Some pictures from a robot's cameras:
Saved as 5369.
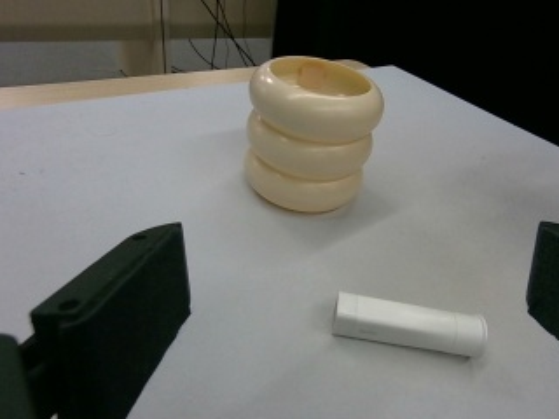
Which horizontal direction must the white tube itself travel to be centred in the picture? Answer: left
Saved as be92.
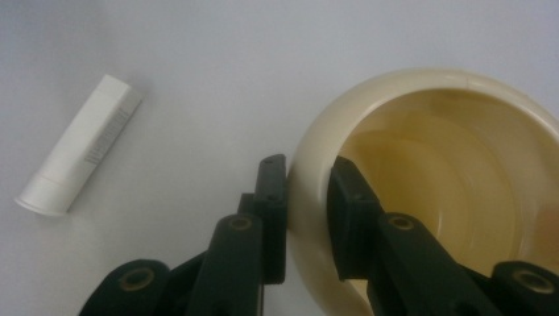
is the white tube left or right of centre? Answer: left
